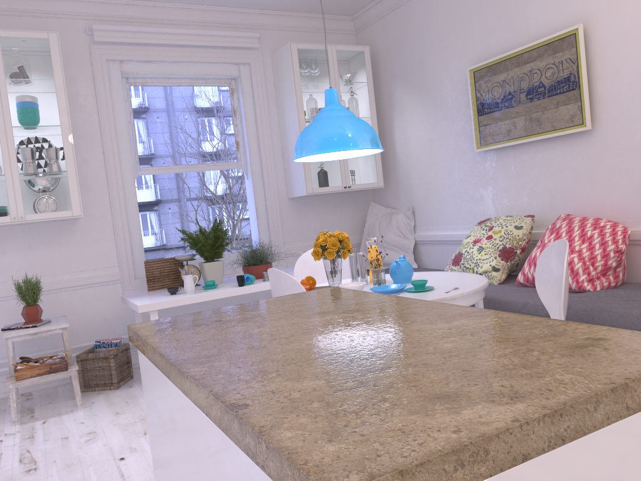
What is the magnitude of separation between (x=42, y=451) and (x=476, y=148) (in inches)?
135

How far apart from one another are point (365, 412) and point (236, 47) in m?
4.72

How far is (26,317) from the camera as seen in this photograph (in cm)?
371

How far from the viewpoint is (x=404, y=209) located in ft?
17.0

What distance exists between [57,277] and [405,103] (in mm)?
3239

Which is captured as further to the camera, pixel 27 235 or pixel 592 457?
pixel 27 235

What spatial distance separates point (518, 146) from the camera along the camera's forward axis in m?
3.91

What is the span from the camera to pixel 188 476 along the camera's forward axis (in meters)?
1.05

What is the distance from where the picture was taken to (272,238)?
16.7ft

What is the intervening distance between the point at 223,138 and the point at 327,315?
3.95m

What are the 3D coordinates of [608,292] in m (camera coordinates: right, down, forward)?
(1.52, 0.27, 2.93)

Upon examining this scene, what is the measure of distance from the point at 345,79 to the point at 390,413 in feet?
15.2

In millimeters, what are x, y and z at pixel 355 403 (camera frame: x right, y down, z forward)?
(46, 213, 729)

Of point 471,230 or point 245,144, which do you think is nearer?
point 471,230

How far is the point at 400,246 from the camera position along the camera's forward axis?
16.6 ft

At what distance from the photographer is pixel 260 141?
5.04 meters

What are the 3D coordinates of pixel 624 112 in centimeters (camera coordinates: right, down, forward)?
(175, -74, 320)

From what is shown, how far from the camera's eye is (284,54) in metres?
4.85

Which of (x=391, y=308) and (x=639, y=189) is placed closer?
(x=391, y=308)

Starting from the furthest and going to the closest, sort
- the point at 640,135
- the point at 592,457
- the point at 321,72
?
the point at 321,72, the point at 640,135, the point at 592,457

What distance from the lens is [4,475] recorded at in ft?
8.77

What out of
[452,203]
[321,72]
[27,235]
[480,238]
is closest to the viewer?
[480,238]

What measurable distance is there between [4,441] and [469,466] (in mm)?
3324
